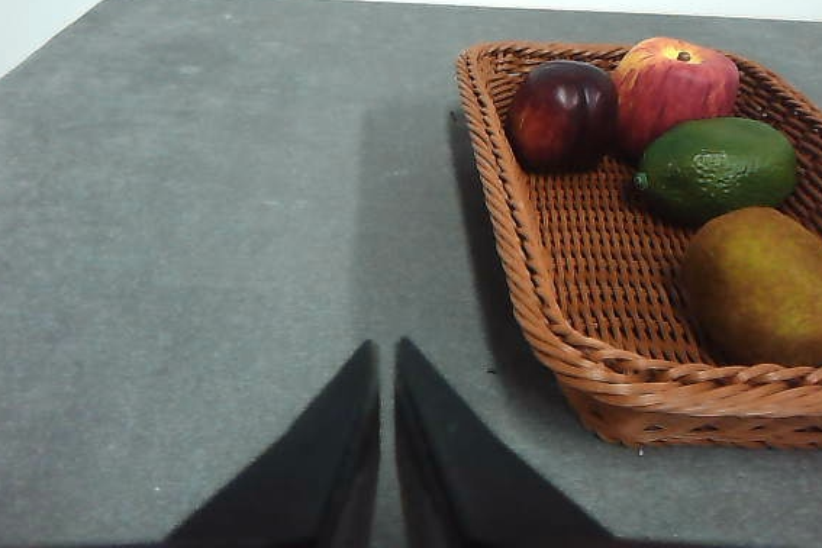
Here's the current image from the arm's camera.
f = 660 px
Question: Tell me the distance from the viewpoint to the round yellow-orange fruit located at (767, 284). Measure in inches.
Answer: 9.8

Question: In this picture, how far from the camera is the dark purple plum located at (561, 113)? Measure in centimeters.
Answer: 36.4

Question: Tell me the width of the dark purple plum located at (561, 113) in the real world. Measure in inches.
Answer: 2.4

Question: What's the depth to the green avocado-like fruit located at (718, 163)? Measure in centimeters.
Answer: 32.5

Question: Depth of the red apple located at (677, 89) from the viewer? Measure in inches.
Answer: 14.3

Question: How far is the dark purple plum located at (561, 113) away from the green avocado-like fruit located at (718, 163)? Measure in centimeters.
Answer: 8.2

